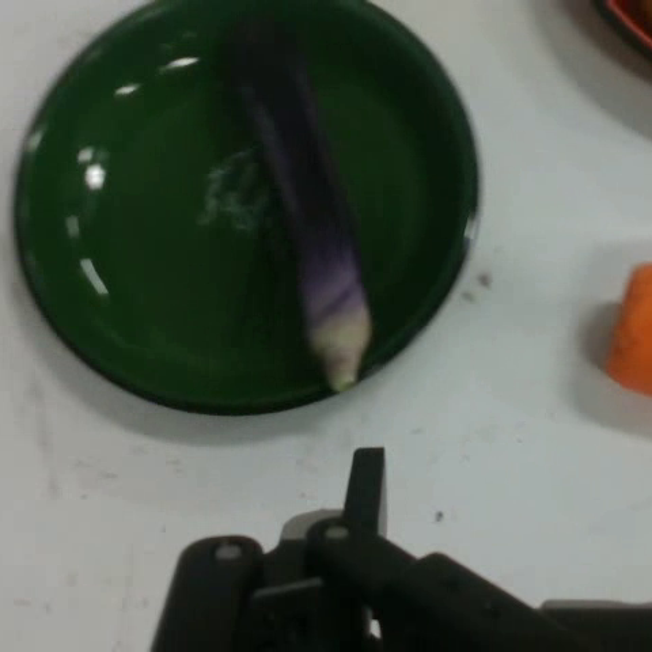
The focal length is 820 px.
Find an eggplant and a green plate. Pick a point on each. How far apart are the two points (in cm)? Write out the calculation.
Eggplant: pixel (265, 64), depth: about 40.2 cm
Green plate: pixel (144, 207), depth: about 41.9 cm
Offset across the image: about 9.3 cm
Depth offset = 41.9 - 40.2 = 1.7 cm
Straight-line distance = sqrt(offset across the image^2 + depth offset^2) = sqrt(9.3^2 + 1.7^2) = 9.5 cm
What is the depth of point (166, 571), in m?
0.374
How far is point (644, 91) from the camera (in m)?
0.422
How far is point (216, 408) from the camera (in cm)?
36.7
